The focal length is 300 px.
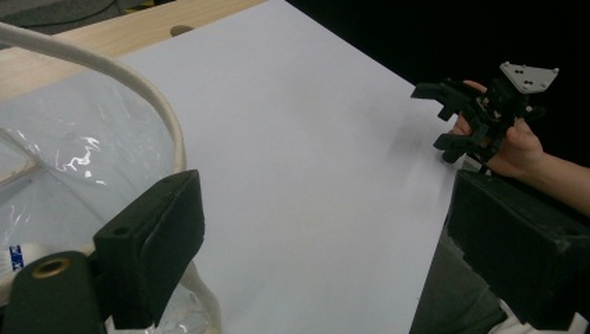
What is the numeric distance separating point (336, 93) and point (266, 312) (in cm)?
36.5

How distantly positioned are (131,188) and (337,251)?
0.763 feet

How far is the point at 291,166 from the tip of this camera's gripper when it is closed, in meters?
0.282

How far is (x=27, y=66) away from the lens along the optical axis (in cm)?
37.9

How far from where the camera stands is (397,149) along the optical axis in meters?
0.482

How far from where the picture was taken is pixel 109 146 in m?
0.329

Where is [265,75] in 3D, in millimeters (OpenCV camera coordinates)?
(-47, -145, 484)

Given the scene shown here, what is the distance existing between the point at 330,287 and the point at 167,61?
1.225 ft

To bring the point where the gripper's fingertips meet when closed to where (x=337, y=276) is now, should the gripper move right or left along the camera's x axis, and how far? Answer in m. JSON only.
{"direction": "right", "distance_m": 0.036}

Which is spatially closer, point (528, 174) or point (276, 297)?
point (276, 297)

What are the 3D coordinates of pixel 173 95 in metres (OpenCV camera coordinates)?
(-0.161, -0.095, 0.400)

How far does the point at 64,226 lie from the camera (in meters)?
0.271

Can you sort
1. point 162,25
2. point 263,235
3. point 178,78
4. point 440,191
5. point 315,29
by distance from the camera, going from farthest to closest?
point 315,29 > point 162,25 > point 440,191 > point 178,78 > point 263,235

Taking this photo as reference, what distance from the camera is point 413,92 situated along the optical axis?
1.399 feet

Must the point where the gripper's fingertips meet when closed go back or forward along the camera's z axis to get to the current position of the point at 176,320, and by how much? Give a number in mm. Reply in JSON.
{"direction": "forward", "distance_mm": 143}

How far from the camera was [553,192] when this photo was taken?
46.1 cm

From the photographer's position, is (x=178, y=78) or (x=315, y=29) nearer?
(x=178, y=78)

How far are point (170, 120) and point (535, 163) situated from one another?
0.499 metres

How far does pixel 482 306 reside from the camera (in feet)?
1.582

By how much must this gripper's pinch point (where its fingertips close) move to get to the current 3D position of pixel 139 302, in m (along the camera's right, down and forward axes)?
(-0.042, 0.021, -0.052)

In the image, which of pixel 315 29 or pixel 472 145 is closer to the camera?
pixel 472 145

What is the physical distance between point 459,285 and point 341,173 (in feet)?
0.976

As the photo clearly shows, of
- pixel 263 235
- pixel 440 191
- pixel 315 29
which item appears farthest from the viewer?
pixel 315 29

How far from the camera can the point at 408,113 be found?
550 millimetres

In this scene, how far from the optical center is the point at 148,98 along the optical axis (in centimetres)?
12.2

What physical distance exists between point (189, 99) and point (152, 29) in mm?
187

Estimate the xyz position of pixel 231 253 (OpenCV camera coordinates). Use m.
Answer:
(-0.063, 0.089, 0.305)
